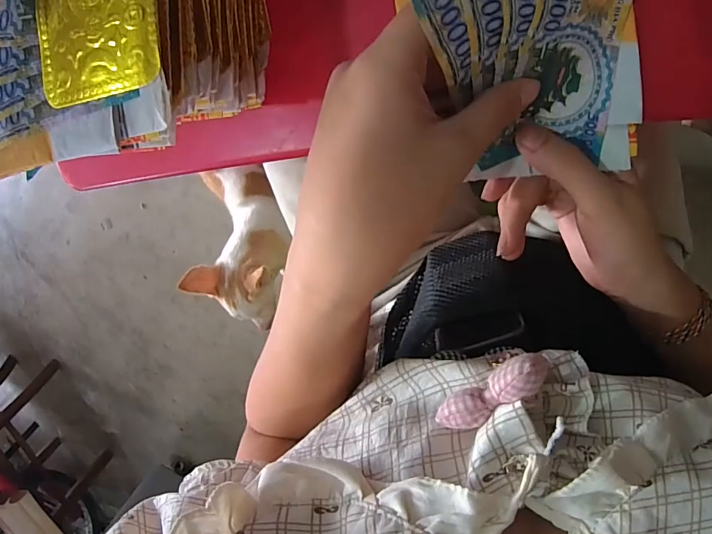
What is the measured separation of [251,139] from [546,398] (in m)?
0.222

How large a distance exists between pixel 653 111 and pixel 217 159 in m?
0.256

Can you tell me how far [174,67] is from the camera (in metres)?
0.171

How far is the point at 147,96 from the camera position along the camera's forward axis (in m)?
0.166

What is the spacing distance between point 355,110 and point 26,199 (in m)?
1.325

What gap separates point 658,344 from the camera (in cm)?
25.9

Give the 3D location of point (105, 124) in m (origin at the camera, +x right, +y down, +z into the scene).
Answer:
(-0.109, -0.055, 0.170)

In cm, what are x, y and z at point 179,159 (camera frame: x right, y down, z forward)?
(-11.9, -6.7, 28.6)

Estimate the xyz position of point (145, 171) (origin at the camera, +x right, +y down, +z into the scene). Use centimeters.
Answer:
(-14.9, -6.1, 29.7)

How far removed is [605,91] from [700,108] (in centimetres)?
5.5

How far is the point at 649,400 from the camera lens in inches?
7.27

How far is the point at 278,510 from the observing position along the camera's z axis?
20.3 cm

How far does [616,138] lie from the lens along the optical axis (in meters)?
0.209

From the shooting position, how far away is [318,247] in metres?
0.179

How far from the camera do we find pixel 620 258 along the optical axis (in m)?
0.218

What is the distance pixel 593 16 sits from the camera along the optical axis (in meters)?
0.174
